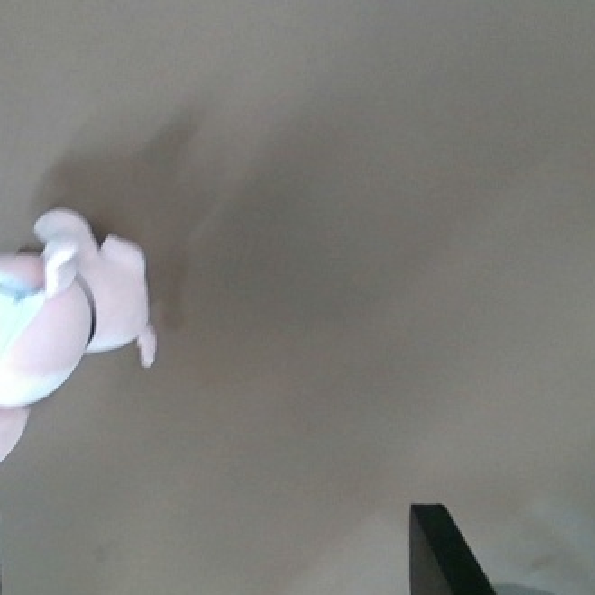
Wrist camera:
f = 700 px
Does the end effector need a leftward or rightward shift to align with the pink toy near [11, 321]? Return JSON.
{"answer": "left"}
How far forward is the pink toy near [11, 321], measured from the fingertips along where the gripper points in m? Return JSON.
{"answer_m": 0.271}
